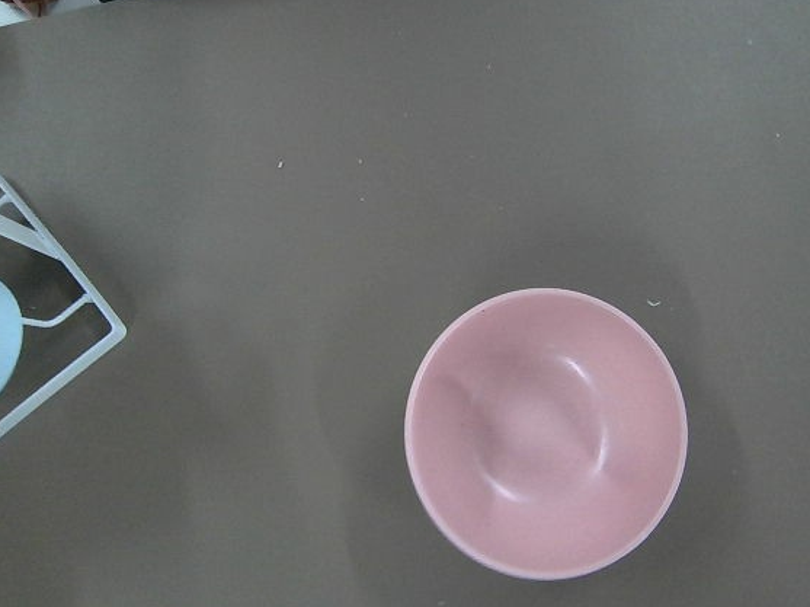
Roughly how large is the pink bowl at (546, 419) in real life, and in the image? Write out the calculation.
Real size ≈ 13.5 cm
Opposite edges: (546, 288), (546, 578)
Size in the image = 578 − 288 = 290 px
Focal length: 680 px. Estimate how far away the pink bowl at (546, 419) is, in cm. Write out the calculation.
Distance from the camera = focal length × real size ÷ size in the image = 680 × 13.5 ÷ 290 = 31.7 cm
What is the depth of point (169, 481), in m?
0.336
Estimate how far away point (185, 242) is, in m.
0.354
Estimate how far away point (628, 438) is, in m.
0.333
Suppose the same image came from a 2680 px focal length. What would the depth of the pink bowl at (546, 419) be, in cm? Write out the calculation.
Distance from the camera = focal length × real size ÷ size in the image = 2680 × 13.5 ÷ 290 = 124.8 cm
